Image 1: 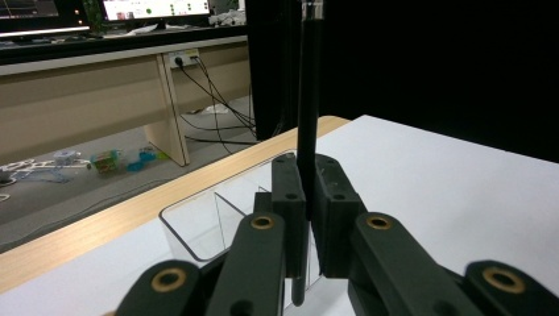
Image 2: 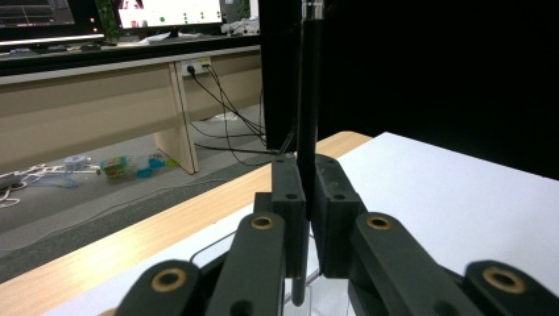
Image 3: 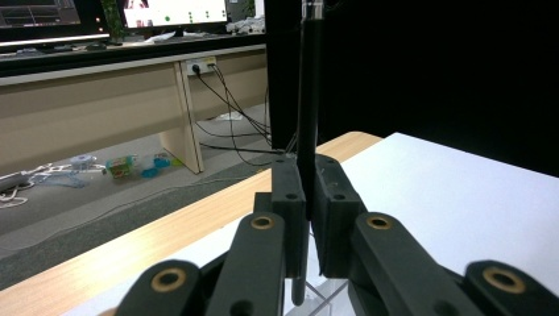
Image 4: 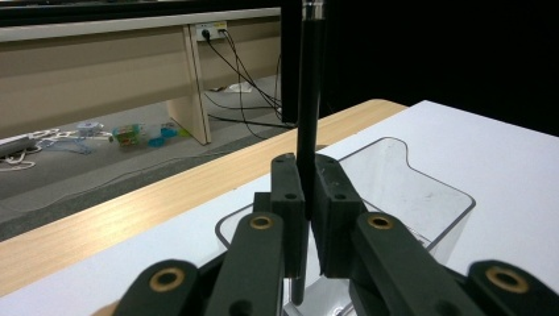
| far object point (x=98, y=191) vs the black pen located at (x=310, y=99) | point (x=98, y=191) |
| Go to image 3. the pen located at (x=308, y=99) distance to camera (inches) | 3.5 |
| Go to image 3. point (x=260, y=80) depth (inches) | 69.8 |
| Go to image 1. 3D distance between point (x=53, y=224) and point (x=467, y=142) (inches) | 66.0 |
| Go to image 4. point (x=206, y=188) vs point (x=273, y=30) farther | point (x=273, y=30) |
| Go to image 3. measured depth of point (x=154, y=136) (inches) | 88.5 |
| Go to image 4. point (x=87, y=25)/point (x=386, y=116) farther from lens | point (x=87, y=25) |
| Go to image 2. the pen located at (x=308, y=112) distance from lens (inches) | 3.5 |
